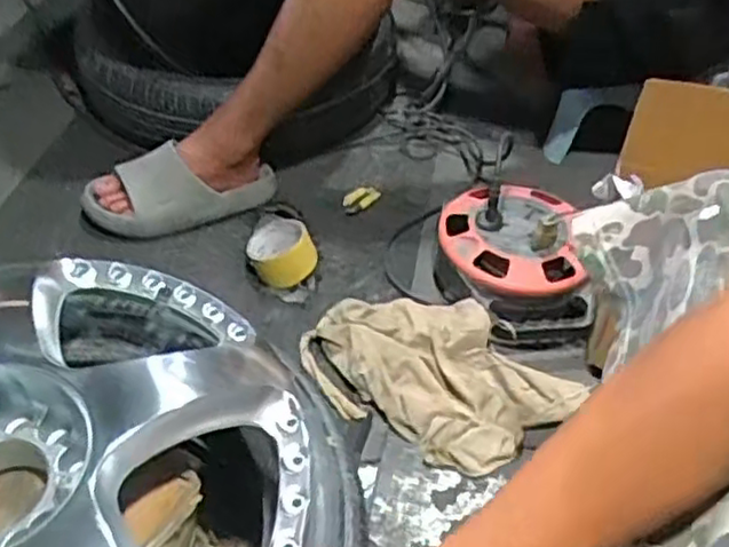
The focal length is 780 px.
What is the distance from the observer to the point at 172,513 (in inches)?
22.54

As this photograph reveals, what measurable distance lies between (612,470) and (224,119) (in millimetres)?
815

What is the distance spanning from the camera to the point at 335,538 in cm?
61.5

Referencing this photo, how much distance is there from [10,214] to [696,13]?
0.94 m

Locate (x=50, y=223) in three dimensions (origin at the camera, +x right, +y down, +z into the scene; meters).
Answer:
(-0.444, -0.070, 1.103)

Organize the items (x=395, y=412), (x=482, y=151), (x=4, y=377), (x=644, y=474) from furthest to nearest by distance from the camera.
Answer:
(x=482, y=151) > (x=395, y=412) > (x=4, y=377) > (x=644, y=474)

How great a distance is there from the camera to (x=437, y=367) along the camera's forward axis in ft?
2.96

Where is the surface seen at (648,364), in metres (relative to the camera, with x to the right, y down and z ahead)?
(0.136, 0.044, 0.375)

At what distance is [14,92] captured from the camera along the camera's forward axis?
55.61 inches

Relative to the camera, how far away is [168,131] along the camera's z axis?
1191 millimetres

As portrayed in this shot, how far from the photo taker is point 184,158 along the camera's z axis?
107.9cm

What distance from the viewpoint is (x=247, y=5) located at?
1.06m

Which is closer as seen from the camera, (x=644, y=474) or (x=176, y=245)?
(x=644, y=474)

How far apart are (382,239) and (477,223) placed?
0.17 m

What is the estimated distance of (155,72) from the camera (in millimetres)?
1162

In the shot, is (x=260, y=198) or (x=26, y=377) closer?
(x=26, y=377)

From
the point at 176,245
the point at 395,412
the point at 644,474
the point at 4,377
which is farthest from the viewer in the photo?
the point at 176,245

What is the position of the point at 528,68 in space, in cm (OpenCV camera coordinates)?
(28.3, -35.5, 134.7)

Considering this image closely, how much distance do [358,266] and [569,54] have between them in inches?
19.48

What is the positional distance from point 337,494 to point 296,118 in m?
0.72

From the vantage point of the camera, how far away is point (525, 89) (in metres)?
1.42

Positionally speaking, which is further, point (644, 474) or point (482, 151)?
point (482, 151)

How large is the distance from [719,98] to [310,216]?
1.803ft
